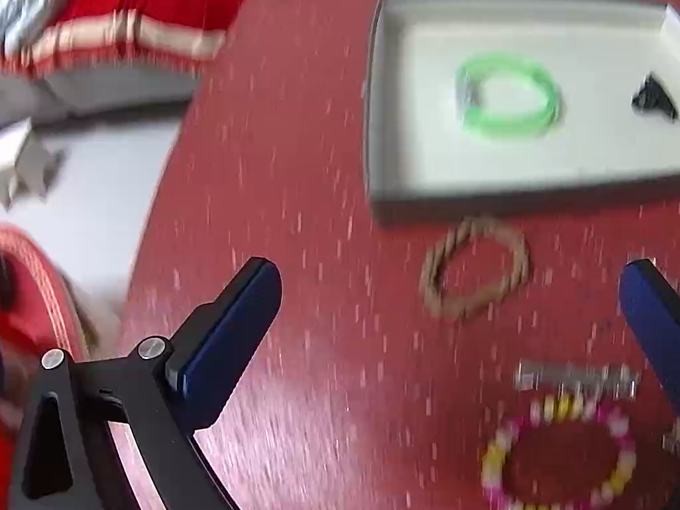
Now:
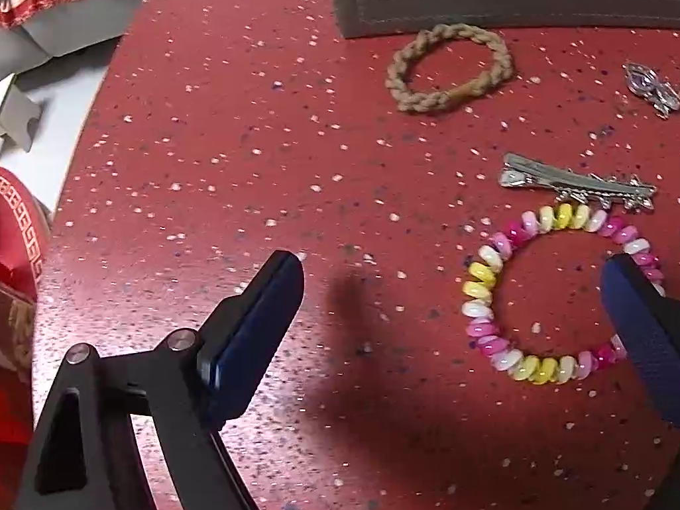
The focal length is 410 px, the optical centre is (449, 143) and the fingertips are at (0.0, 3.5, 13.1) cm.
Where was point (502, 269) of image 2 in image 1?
[510, 451]
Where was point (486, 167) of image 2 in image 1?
[503, 367]
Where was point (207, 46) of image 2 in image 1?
[246, 218]
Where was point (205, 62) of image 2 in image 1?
[247, 235]
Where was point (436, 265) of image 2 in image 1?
[460, 447]
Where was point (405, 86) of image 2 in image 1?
[436, 292]
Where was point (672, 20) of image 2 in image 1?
[677, 197]
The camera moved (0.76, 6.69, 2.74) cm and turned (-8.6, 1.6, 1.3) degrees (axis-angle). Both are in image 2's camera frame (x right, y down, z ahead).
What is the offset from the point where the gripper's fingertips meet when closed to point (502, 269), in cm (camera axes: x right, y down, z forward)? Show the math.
In image 1: (510, 451)
Lens distortion: too large to triangulate
Depth by eye ≈ 13.2 cm
Right of the camera ≈ 1.8 cm
Down from the camera ≈ 4.2 cm
From the fingertips = (right, down, depth) − fingertips = (1.8, 4.2, 13.2) − (0.0, 3.5, 13.1) = (1.8, 0.7, 0.1) cm
If I closed now, would that point be between the fingertips? yes
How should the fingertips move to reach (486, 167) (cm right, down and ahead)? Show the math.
In image 1: (503, 367)
Lens distortion: too large to triangulate
Depth by eye ≈ 15.4 cm
Right of the camera = (x − centre x) × depth / focal length = (486 − 449) × 15.4 / 410 = 1.4 cm
Down from the camera = (y − centre y) × depth / focal length = (167 − 143) × 15.4 / 410 = 0.9 cm
From the fingertips = (right, down, depth) − fingertips = (1.4, 0.9, 15.4) − (0.0, 3.5, 13.1) = (1.4, -2.6, 2.3) cm
If I closed now, would that point be between the fingertips? no
